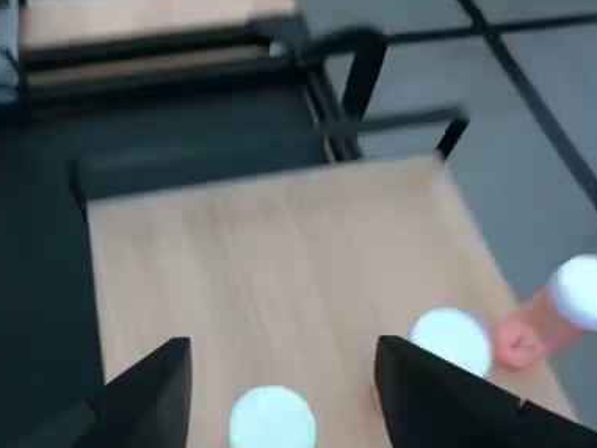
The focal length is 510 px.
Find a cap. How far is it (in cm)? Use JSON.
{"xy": [448, 334], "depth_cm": 17.0}
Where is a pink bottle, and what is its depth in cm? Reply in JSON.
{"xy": [585, 304], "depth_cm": 17.9}
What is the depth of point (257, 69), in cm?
50.6
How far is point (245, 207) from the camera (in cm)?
26.6
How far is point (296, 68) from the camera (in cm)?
51.0
